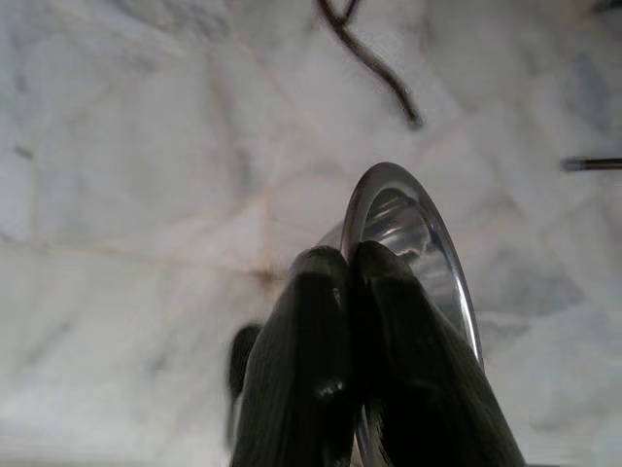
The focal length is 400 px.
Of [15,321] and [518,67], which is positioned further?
[518,67]

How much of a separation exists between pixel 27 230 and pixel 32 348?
18.8 cm

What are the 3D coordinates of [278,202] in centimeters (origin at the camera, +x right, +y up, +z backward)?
(-6.9, 6.1, -70.8)

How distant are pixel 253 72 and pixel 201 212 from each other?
31.8 centimetres

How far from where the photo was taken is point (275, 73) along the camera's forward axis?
79.6 centimetres

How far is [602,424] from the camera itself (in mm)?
775

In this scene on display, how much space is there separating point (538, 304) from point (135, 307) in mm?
748

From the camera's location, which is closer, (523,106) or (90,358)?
(90,358)

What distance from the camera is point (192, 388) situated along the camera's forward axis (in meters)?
0.61

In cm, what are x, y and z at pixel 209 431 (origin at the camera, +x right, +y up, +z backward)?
(-16.5, -29.7, -60.2)

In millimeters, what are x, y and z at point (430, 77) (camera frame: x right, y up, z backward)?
(238, 335, -823)

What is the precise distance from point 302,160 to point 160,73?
0.34 meters

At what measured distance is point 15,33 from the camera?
804 millimetres

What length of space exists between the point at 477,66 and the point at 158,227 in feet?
2.38

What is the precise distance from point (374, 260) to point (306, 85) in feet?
2.56

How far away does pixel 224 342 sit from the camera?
63.6cm

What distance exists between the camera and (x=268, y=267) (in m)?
0.68

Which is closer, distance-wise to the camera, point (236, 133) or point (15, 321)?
point (15, 321)

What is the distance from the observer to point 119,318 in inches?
24.38

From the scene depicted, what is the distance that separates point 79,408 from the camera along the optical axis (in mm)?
581

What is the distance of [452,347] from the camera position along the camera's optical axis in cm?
6.3
